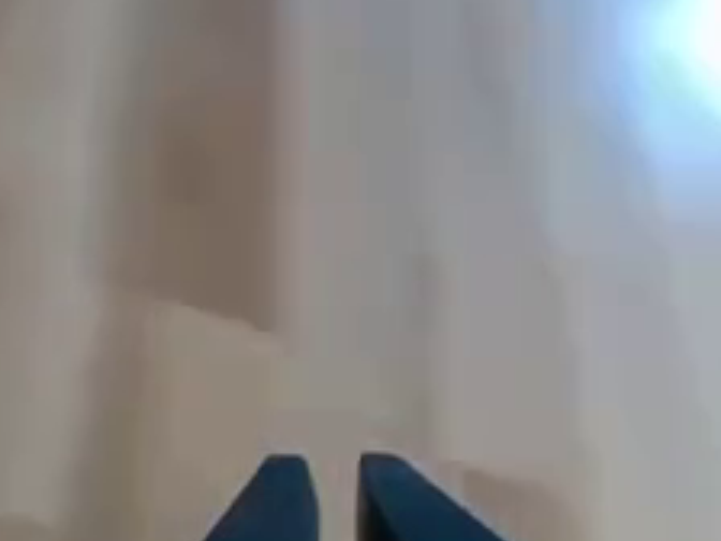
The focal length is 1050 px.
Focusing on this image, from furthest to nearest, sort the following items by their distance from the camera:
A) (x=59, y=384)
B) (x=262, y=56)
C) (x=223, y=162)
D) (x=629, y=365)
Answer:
(x=629, y=365)
(x=262, y=56)
(x=223, y=162)
(x=59, y=384)

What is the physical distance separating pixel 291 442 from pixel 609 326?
4.48 inches

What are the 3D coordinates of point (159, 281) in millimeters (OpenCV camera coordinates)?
(-40, 2, 207)

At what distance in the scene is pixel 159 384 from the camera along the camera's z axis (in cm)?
19.5

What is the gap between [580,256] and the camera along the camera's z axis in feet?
0.965

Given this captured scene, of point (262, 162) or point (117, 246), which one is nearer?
point (117, 246)

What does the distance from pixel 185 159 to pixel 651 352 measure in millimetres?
142

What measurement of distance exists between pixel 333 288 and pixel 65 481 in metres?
0.080

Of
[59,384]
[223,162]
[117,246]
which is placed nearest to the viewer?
[59,384]

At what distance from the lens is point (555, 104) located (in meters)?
0.322

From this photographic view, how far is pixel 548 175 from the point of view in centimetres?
30.3

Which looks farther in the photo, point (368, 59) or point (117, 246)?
point (368, 59)

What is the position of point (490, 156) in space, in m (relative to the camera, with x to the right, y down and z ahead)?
(0.034, -0.030, 0.291)

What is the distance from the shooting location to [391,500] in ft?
0.303

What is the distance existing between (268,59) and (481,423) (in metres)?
0.100

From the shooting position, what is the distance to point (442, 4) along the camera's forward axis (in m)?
0.311

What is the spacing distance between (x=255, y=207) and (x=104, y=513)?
0.264 ft

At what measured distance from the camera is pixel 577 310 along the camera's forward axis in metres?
0.283

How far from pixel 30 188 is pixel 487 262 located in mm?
120

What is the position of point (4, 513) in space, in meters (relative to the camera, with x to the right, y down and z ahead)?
(-0.059, 0.040, 0.166)

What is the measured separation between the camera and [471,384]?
24.6cm

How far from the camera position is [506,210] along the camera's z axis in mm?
284

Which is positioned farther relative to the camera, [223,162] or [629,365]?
[629,365]
